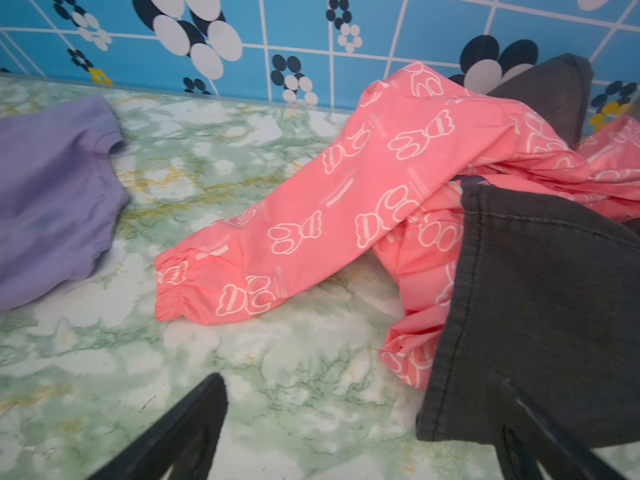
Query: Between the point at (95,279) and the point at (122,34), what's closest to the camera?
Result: the point at (95,279)
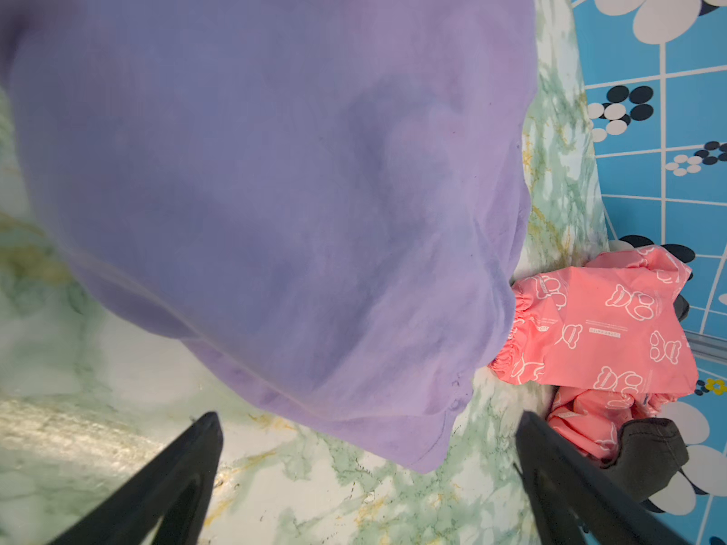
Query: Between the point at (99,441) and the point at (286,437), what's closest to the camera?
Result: the point at (99,441)
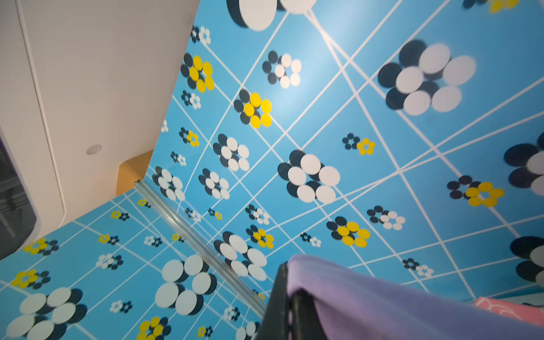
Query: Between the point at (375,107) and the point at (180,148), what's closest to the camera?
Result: the point at (375,107)
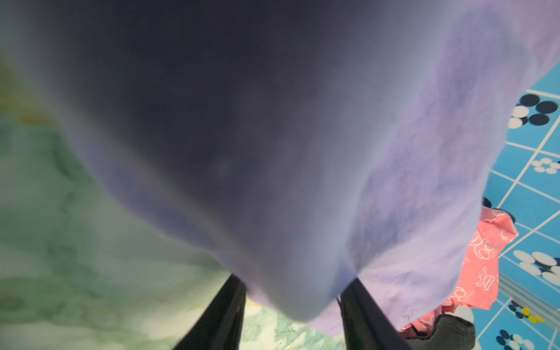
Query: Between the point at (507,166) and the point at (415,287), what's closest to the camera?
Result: the point at (415,287)
